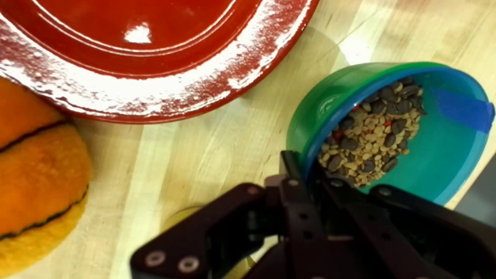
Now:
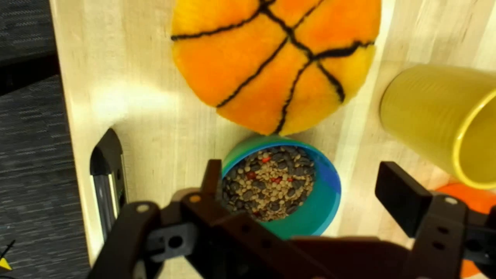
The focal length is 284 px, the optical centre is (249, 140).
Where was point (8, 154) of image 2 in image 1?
out of view
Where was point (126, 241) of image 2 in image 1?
on the gripper
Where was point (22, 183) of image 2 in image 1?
out of view
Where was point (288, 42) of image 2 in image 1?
out of view
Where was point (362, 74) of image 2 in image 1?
out of view
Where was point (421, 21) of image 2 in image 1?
[206, 166]
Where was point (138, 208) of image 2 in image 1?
on the gripper
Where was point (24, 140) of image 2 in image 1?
out of view
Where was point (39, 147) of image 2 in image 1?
out of view
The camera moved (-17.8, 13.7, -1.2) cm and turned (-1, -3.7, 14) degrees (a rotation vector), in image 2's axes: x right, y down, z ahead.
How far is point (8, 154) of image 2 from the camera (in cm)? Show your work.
Match in image 1: out of view, so can't triangulate
Estimated depth ≈ 123.6 cm
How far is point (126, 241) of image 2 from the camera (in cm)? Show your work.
Match in image 1: it moves with the camera, so can't triangulate
Estimated depth ≈ 8.9 cm
